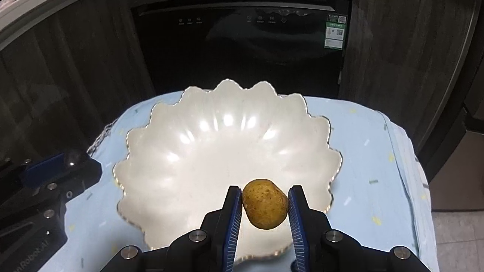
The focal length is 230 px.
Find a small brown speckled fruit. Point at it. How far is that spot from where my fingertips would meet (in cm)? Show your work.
Where the fingertips would meet: at (267, 193), depth: about 12.9 cm
Small brown speckled fruit: at (264, 200), depth: about 11.1 cm
Ahead = object depth - fingertip depth = 11.1 - 12.9 = -1.8 cm
Right of the fingertips: about -0.1 cm
Down from the fingertips: about -0.2 cm
Distance = sqrt(ahead^2 + right^2 + down^2) = sqrt((-1.8)^2 + (-0.1)^2 + (-0.2)^2) = 1.8 cm
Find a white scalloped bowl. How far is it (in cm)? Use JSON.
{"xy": [228, 134], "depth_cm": 36.6}
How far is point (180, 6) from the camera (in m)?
0.502
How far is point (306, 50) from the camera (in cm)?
52.7
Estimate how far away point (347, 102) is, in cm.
42.3
